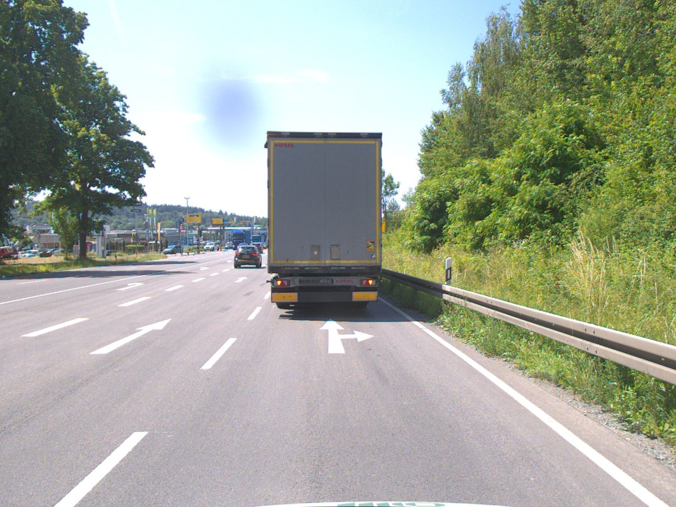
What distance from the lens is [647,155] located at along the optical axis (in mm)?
18440

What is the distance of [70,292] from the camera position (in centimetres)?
2289

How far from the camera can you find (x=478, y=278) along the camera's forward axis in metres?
22.8

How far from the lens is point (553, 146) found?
22058 mm

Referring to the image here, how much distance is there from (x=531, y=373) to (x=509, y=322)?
2.02 m

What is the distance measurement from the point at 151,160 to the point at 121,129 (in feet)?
16.6

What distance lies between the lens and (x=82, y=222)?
207 feet

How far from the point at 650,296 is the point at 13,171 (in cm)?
3536

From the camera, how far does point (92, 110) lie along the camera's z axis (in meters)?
59.6

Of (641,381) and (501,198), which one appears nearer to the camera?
(641,381)

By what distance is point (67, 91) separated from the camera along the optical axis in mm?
41506

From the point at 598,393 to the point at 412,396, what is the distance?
186 centimetres

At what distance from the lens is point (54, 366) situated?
896 cm

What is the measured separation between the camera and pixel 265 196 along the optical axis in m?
15.2

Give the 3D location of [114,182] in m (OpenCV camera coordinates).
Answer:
(-20.55, -6.26, 63.28)

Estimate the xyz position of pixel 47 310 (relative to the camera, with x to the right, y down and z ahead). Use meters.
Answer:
(-7.01, 1.31, 16.64)

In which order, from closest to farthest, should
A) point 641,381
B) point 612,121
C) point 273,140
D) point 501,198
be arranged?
1. point 641,381
2. point 273,140
3. point 612,121
4. point 501,198

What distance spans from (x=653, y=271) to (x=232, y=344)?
740 centimetres

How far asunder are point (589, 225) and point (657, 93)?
6.55 meters

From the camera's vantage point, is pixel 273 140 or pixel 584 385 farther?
pixel 273 140

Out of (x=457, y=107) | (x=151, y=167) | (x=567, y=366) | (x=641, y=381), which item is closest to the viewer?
(x=641, y=381)

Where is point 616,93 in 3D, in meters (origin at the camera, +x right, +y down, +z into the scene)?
(10.73, -5.88, 26.00)

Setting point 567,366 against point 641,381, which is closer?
point 641,381
